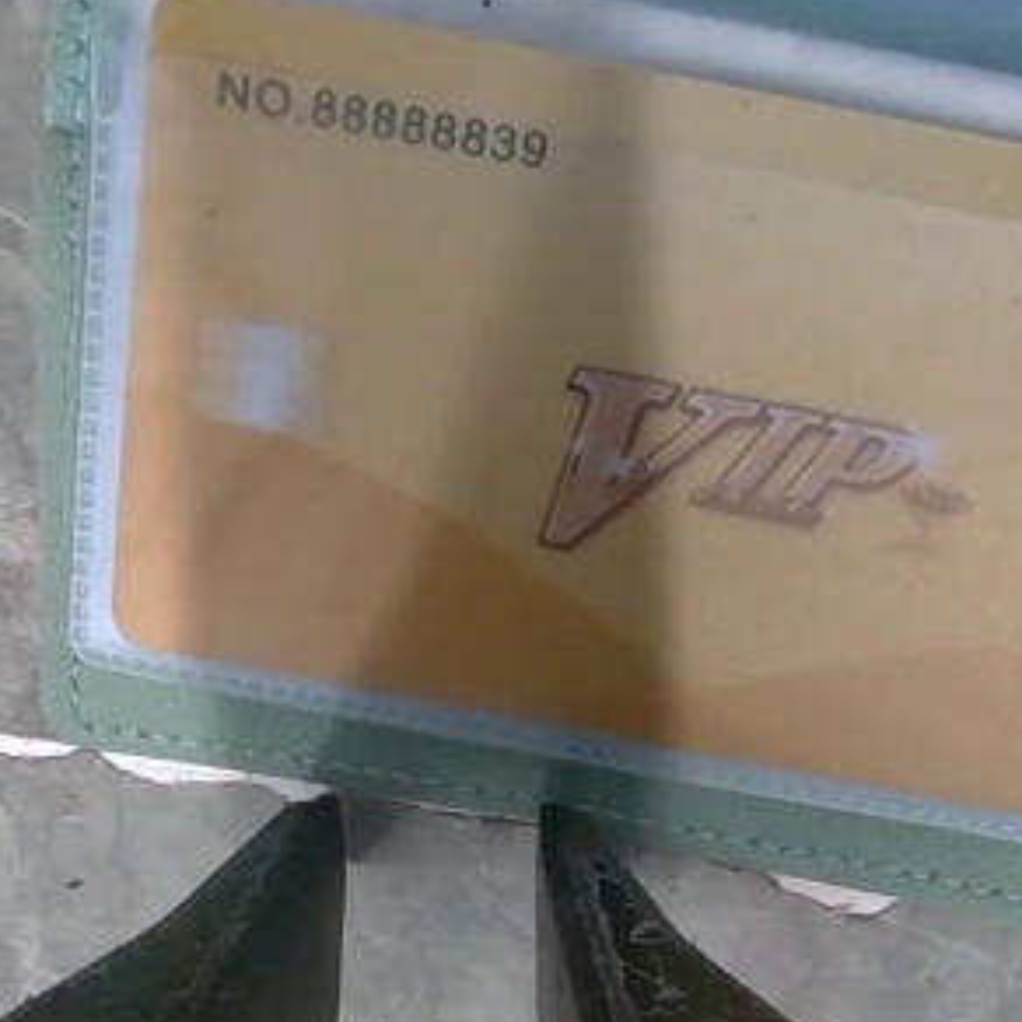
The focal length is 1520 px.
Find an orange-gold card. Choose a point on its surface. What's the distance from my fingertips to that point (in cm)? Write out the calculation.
Where the fingertips would meet: at (438, 838), depth ≈ 14.9 cm
Orange-gold card: at (673, 397), depth ≈ 11.9 cm
Forward = object depth - fingertip depth = 11.9 - 14.9 = -3.0 cm
Right of the fingertips ≈ 2.0 cm
Down from the fingertips ≈ -3.8 cm
Distance = √(forward² + right² + down²) = √((-3.0)² + 2.0² + (-3.8)²) = 5.2 cm
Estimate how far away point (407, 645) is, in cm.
13.2
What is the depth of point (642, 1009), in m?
0.09
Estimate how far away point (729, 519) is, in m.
0.12
